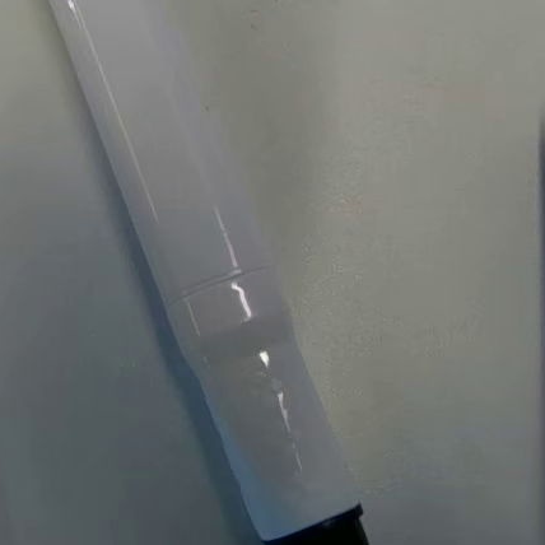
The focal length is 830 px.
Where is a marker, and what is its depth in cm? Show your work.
Location: (201, 237)
Edge pixels: (105, 149), (202, 112)
Span in the image = sqrt((202 - 105)^2 + (149 - 112)^2) = 104 px
Real span ≈ 1.6 cm
Depth = focal length * real span / span in the image = 830 * 1.6 / 104 = 12.8 cm
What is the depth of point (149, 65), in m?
0.13
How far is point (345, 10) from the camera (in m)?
0.15
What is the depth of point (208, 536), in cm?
11.8
